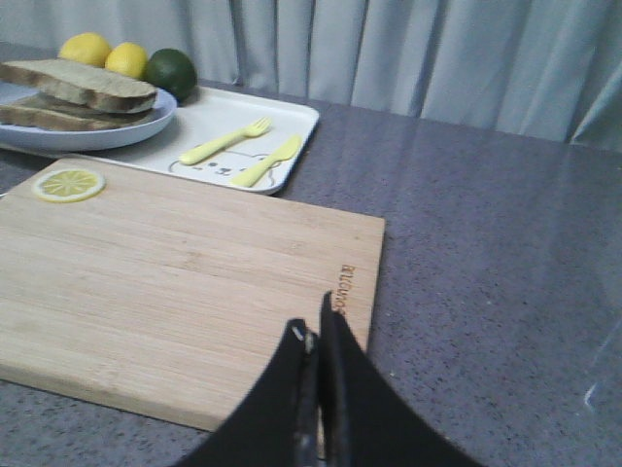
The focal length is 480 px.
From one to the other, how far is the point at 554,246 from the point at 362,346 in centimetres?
27.2

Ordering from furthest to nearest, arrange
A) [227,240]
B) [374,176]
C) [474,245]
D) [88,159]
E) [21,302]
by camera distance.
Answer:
[374,176] > [88,159] > [474,245] > [227,240] > [21,302]

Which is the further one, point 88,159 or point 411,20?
point 411,20

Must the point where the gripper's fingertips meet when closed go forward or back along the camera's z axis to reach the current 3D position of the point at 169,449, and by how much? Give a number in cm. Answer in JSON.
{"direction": "forward", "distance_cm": 14.1}

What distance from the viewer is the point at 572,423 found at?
30.0 cm

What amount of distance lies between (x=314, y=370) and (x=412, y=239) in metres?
0.383

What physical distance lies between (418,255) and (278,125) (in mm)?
307

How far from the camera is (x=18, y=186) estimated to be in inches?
16.98

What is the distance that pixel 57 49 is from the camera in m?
0.827

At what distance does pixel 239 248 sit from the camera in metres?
0.388

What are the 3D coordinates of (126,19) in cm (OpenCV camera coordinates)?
(-29.0, -32.3, 77.1)

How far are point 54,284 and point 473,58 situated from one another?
61.9 cm

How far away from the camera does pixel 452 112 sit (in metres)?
0.746

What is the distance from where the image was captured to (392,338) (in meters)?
0.344

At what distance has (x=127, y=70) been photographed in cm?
66.3

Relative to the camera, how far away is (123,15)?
76.9 cm

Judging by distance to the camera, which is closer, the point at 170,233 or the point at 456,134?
the point at 170,233

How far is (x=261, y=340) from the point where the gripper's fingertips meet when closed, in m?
0.199

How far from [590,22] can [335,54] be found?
0.348m

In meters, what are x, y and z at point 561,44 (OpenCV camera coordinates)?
(0.345, -0.242, 0.658)

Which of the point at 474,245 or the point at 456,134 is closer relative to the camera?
the point at 474,245

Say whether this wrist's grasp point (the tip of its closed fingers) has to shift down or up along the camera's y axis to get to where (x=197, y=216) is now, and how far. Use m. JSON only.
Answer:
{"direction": "up", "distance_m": 0.037}

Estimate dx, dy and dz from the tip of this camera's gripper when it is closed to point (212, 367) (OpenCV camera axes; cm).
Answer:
(-6.0, 5.4, 16.9)

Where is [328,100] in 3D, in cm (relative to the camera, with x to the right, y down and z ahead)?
(3.2, -19.7, 77.9)

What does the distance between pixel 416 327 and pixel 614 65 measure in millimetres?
554

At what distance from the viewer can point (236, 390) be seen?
0.274 meters

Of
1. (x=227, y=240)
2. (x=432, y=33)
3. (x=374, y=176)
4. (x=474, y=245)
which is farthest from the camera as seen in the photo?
(x=432, y=33)
